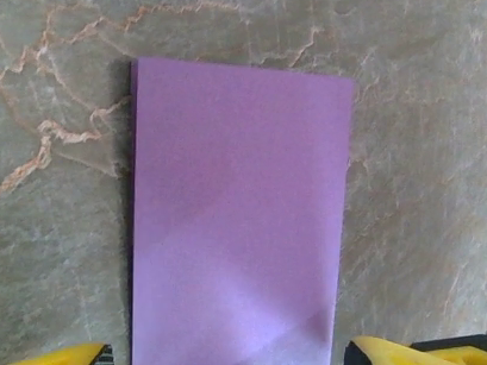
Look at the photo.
In the wrist-mounted camera's frame, is an up or a down shift needed to point at the paper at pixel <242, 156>? Reply in plain English.
The gripper should go up.
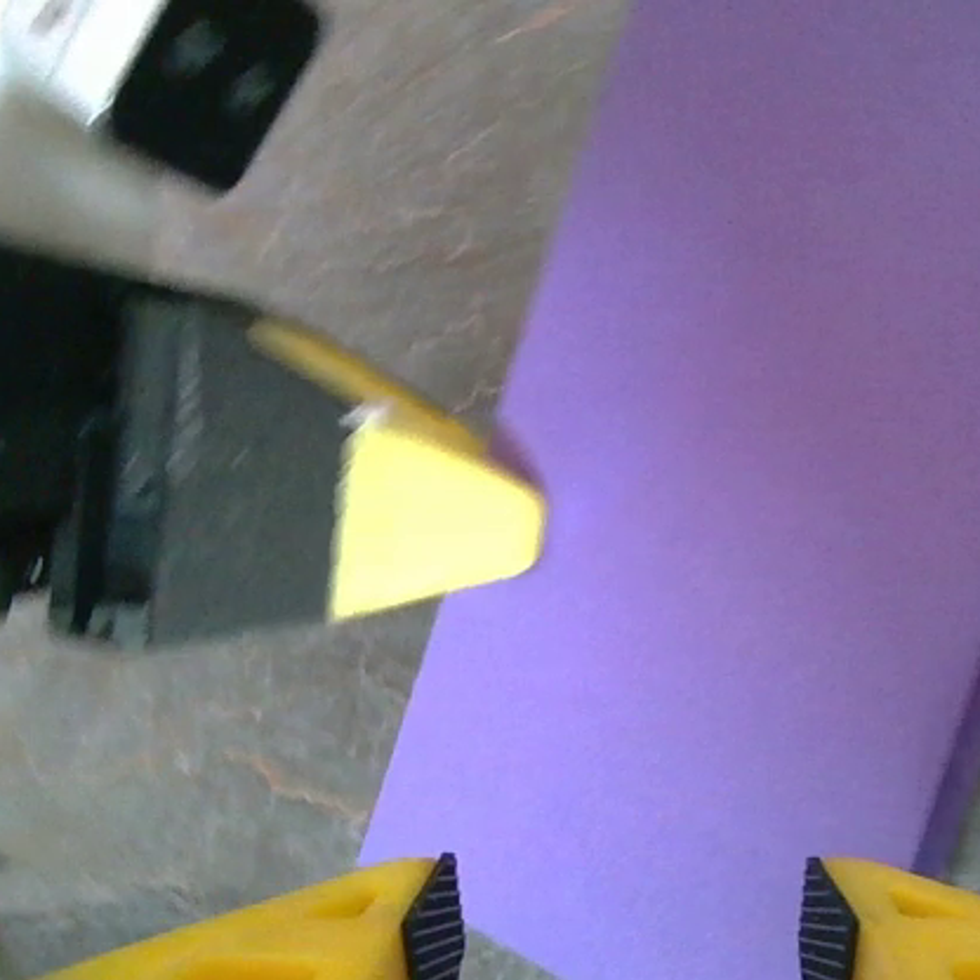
In the wrist-mounted camera's frame, is an up or a down shift needed to point at the purple paper at pixel <842, 229>? Reply in plain English.
The gripper should go up.
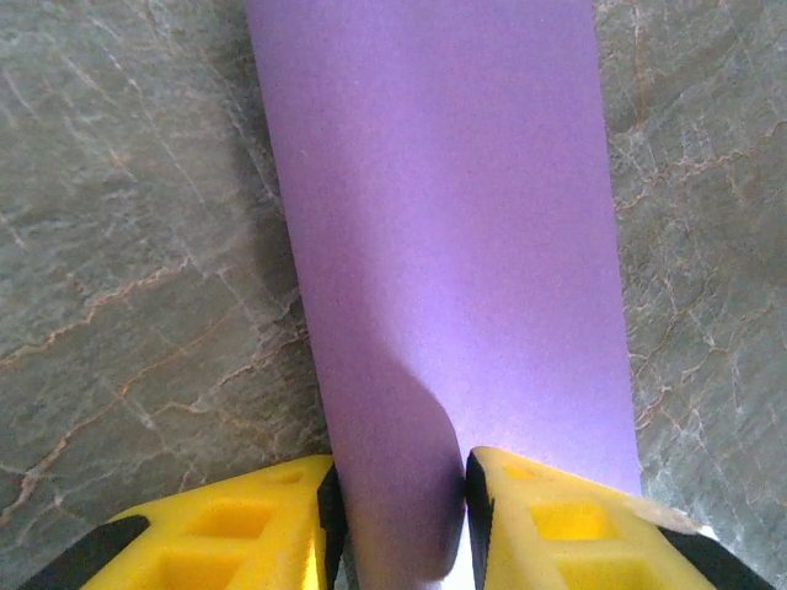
In the wrist-mounted camera's frame, is an up or a down shift needed to point at the thin purple paper sheet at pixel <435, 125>? Reply in plain English.
The gripper should go up.
